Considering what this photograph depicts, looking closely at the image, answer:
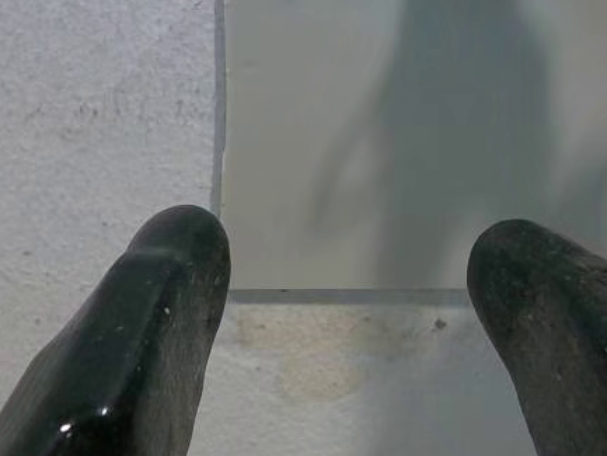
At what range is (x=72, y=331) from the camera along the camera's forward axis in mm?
67

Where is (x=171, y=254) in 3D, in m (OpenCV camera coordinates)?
(-0.018, 0.004, 0.078)

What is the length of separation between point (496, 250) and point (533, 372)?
2.4cm

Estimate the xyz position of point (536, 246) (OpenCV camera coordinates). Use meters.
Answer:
(0.037, 0.003, 0.089)

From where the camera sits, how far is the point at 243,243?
0.226 m

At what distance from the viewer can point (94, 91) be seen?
7.85 inches

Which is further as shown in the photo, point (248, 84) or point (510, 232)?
point (248, 84)

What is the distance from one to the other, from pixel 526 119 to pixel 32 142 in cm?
18.4

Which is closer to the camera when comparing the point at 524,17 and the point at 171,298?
the point at 171,298

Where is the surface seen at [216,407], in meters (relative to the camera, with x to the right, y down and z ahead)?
(-0.038, 0.080, 0.259)

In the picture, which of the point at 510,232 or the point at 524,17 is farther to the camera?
the point at 524,17

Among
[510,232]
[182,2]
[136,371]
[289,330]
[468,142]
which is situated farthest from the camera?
[289,330]

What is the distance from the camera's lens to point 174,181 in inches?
8.46

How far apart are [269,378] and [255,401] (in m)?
0.014

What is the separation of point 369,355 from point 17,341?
14.8 cm

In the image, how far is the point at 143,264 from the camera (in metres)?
0.076

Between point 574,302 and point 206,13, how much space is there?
0.160 meters

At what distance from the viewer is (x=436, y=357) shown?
261mm

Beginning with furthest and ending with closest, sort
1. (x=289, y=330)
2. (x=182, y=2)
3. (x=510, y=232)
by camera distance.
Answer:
(x=289, y=330) > (x=182, y=2) > (x=510, y=232)

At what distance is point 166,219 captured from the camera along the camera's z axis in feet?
0.301

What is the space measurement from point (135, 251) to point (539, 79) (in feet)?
0.592

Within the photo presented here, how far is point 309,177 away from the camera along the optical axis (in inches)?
8.56

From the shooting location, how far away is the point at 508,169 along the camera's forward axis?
223mm
